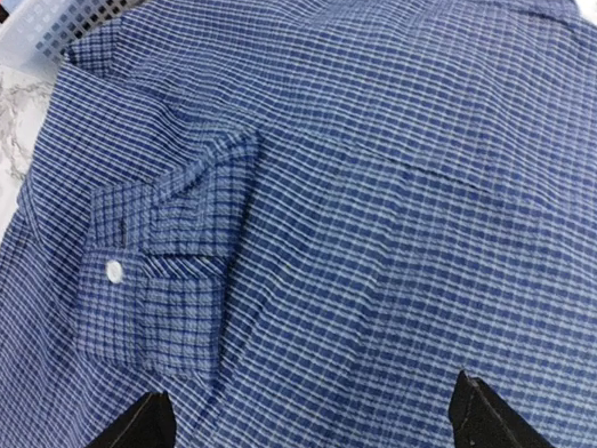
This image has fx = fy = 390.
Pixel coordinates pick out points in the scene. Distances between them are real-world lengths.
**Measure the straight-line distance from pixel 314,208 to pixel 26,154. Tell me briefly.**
distance from pixel 314,208 to pixel 26,154 is roughly 294 mm

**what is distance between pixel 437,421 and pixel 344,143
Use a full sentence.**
The actual distance between pixel 437,421 and pixel 344,143 is close to 165 mm.

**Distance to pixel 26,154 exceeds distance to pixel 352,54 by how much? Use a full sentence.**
Along the optical axis, pixel 26,154 is offset behind pixel 352,54 by 80 mm.

